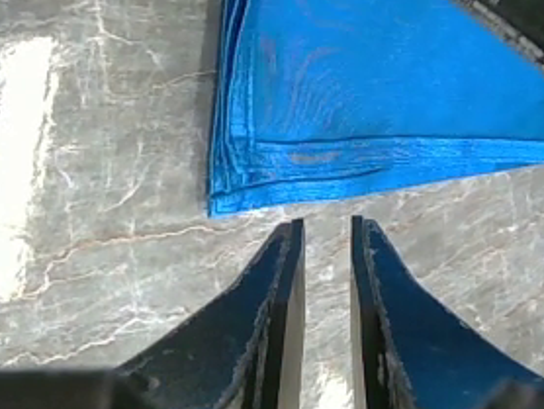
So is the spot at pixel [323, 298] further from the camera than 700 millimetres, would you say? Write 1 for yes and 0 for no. 0
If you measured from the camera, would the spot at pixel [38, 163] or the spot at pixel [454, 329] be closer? The spot at pixel [454, 329]
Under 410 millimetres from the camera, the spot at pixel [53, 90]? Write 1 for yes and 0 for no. 1
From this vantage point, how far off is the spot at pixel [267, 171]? 241 millimetres
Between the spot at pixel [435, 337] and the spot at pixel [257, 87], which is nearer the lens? The spot at pixel [435, 337]
